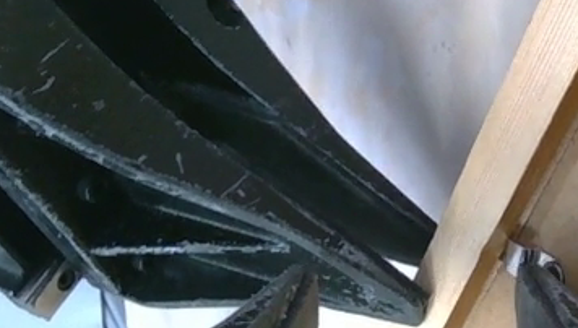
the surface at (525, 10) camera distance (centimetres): 15
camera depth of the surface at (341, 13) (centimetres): 22
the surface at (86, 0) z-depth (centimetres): 16
